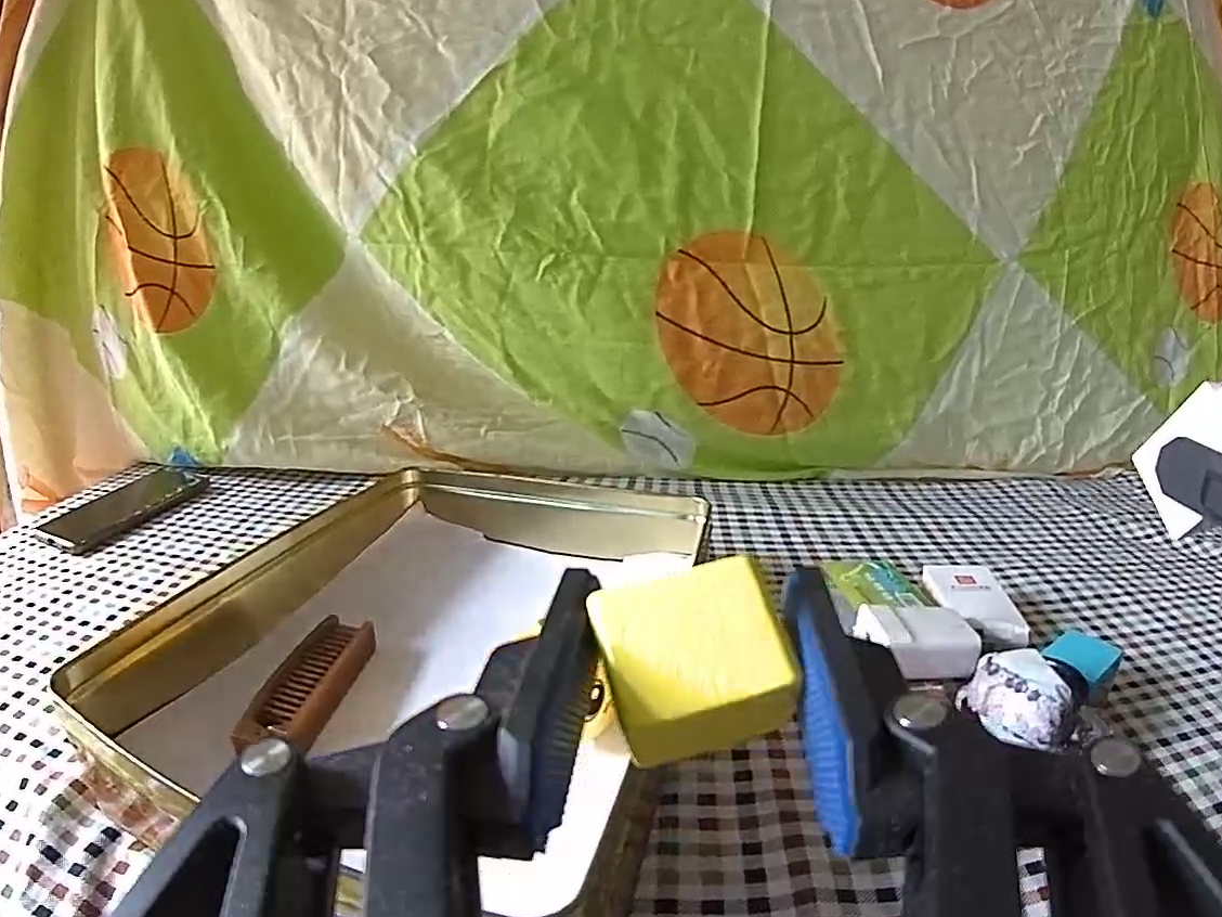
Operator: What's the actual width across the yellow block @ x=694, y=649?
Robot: 28 millimetres
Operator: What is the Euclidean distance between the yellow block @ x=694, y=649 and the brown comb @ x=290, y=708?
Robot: 190 millimetres
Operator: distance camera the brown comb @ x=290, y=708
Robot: 195 millimetres
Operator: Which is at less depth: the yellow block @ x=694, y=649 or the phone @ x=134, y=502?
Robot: The yellow block
